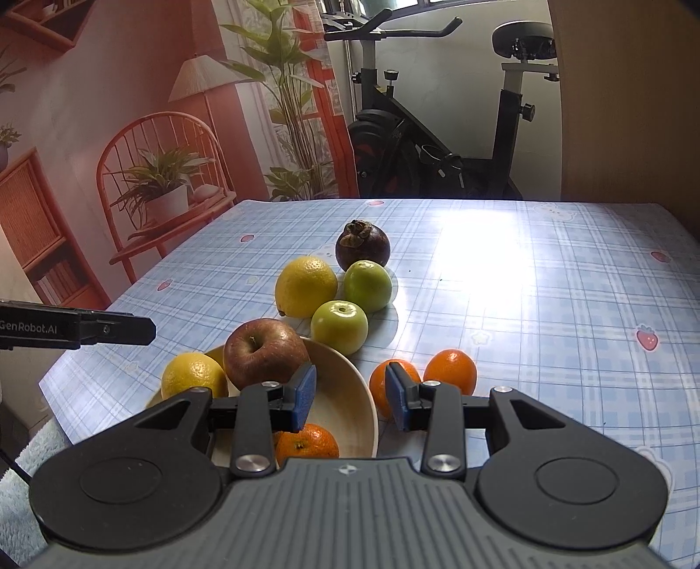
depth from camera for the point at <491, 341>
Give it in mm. 248 mm from the camera.
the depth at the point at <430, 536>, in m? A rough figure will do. Around 0.04 m.
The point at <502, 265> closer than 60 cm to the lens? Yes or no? Yes.
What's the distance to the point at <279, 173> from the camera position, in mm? Depth: 1080 mm.
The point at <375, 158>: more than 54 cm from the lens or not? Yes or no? Yes.
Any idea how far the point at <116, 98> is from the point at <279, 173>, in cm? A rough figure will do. The distance is about 63 cm.
